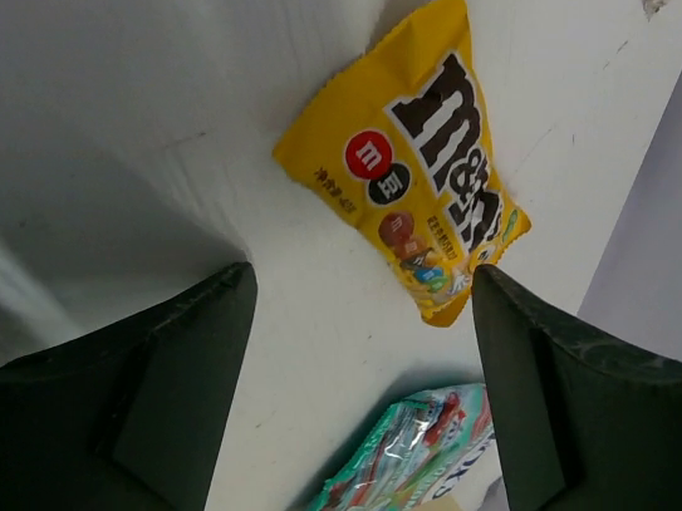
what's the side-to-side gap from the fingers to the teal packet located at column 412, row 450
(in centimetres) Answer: Right by 2.6 centimetres
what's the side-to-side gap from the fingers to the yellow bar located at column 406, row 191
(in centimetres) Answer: Right by 1.3 centimetres
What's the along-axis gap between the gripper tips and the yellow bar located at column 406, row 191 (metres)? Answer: 0.013 metres
